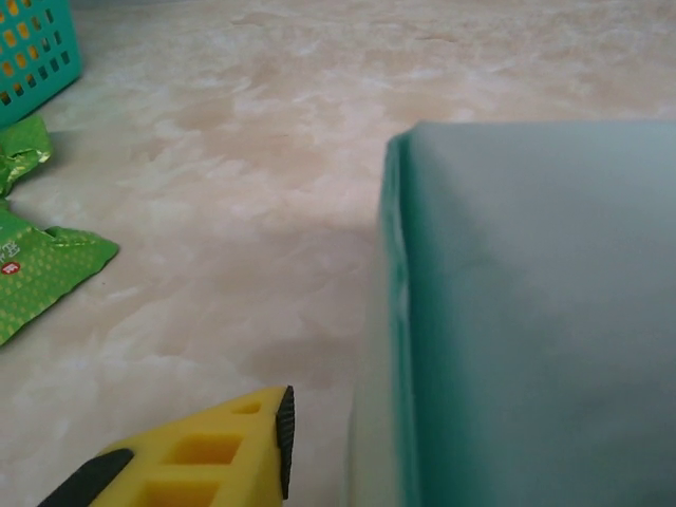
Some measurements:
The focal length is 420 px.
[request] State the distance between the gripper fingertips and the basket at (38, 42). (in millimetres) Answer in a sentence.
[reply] I'd put it at 303 mm.
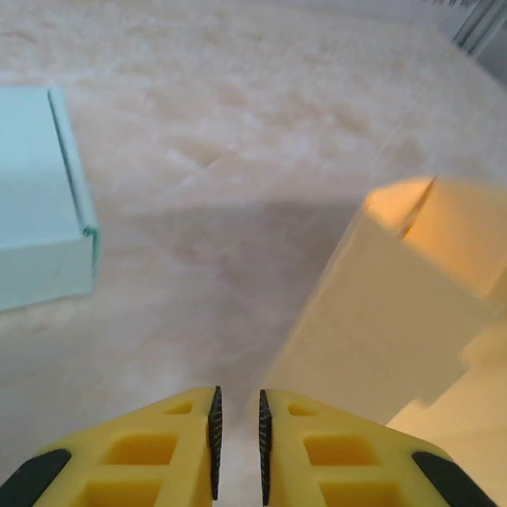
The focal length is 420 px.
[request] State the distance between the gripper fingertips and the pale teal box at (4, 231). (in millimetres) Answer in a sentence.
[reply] I'd put it at 121 mm.
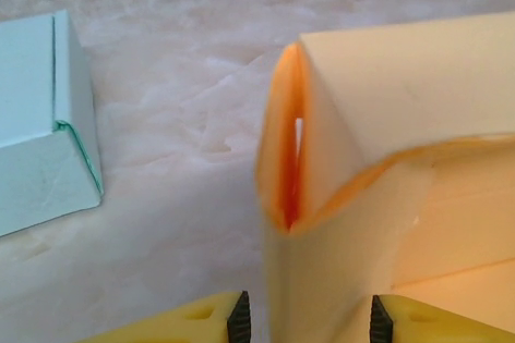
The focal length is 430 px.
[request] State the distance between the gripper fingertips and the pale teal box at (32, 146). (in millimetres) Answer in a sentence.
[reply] I'd put it at 124 mm.
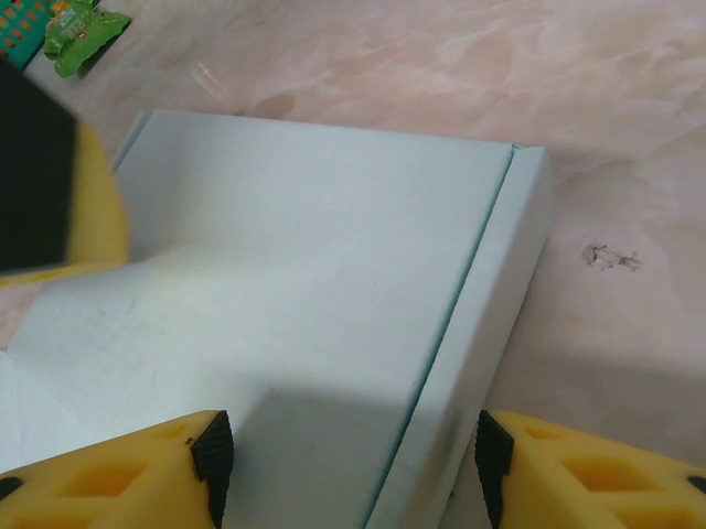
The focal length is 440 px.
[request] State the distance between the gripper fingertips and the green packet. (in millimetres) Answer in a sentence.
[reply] I'd put it at 391 mm.
